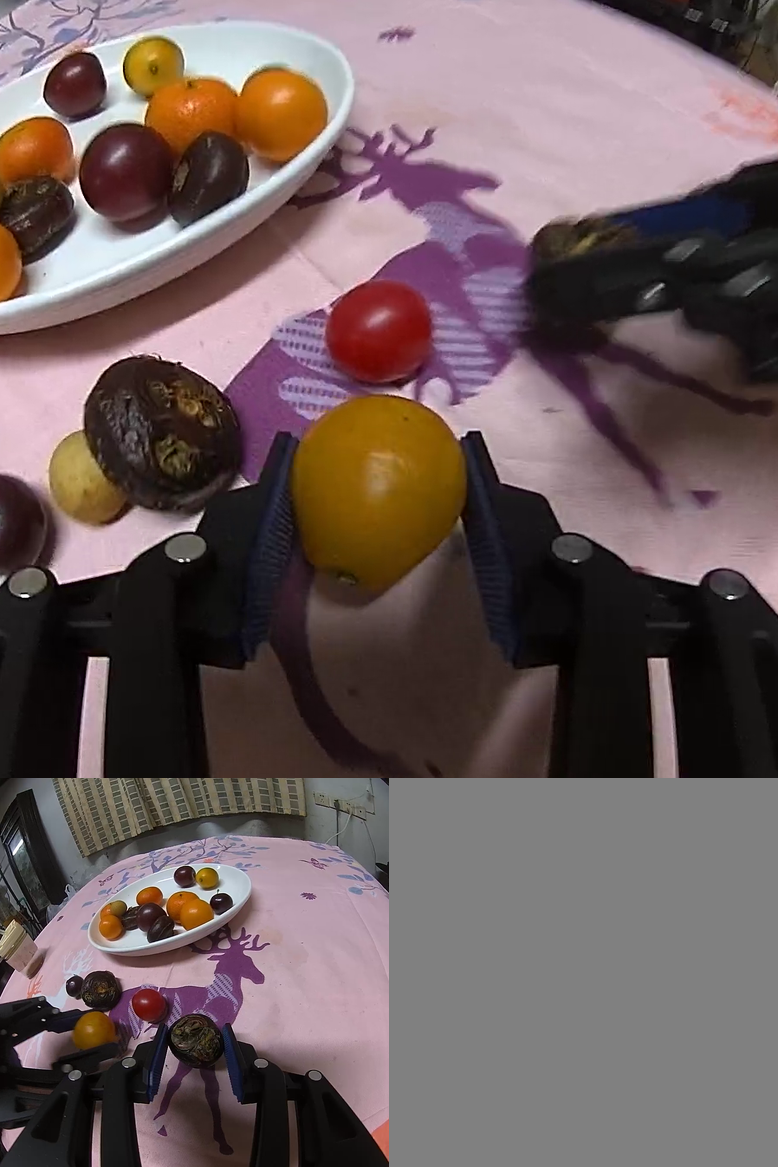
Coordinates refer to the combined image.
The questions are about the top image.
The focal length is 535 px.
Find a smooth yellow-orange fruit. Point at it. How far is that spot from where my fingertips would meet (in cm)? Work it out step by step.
Where the fingertips would meet: at (375, 456), depth ≈ 13.1 cm
Smooth yellow-orange fruit: at (377, 492), depth ≈ 9.4 cm
Ahead = object depth − fingertip depth = 9.4 − 13.1 = -3.7 cm
Right of the fingertips ≈ 0.0 cm
Down from the fingertips ≈ -0.3 cm
Total distance = √(ahead² + right² + down²) = √((-3.7)² + 0.0² + (-0.3)²) = 3.7 cm
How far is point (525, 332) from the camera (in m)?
0.18
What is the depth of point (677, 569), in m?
0.12
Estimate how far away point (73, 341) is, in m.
0.17
